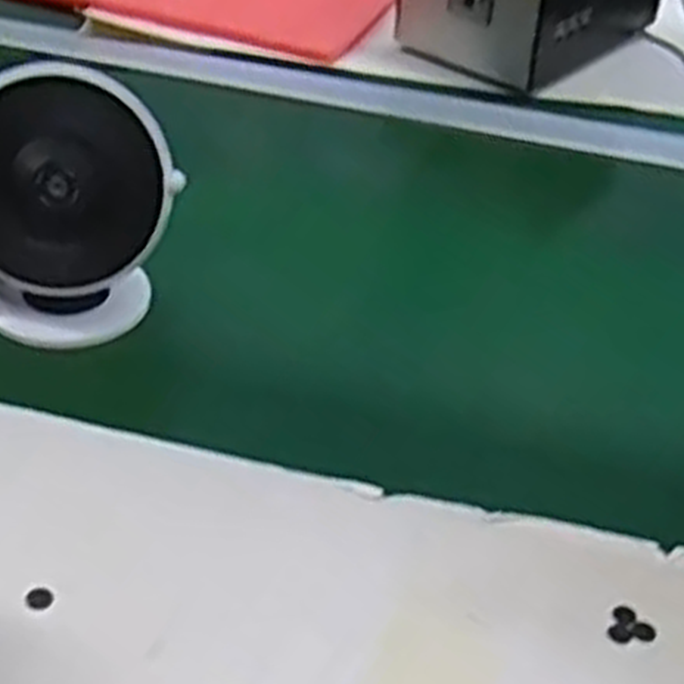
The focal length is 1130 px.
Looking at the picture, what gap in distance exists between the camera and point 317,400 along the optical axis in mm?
1305

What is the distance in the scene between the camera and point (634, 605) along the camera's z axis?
0.451 m

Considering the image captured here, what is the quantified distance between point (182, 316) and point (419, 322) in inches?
10.53

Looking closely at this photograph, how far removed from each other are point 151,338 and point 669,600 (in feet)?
2.999

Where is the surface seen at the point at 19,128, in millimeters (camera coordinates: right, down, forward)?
(-149, -98, 531)

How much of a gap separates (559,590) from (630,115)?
1.545 ft

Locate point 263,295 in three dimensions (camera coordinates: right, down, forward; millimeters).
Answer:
(-89, -51, 1278)

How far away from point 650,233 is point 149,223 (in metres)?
0.778

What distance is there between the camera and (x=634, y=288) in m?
1.225

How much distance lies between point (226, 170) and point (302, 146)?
8.5 cm

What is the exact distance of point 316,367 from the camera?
1301 millimetres

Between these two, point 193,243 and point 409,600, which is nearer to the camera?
point 409,600

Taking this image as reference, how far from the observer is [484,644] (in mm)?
430

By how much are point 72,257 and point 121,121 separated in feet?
0.224

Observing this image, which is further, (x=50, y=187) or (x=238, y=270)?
(x=238, y=270)

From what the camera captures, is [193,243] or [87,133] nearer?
[87,133]

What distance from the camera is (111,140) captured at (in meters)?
0.545

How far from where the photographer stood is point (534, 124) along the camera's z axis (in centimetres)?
81.1

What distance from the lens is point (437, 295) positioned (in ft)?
4.149

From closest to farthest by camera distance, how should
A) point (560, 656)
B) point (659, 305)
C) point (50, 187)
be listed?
point (560, 656)
point (50, 187)
point (659, 305)

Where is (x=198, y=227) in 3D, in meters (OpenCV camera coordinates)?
(-0.156, -0.123, 1.241)

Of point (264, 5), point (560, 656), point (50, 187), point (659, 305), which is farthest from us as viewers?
point (659, 305)

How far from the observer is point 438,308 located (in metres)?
1.267
